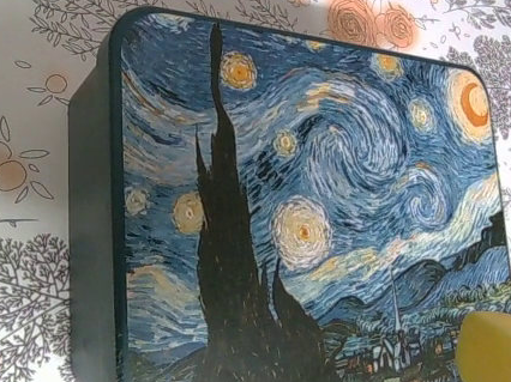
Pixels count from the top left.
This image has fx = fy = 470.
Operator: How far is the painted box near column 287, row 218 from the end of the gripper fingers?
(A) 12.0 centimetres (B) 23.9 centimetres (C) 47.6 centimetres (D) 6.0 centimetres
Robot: D
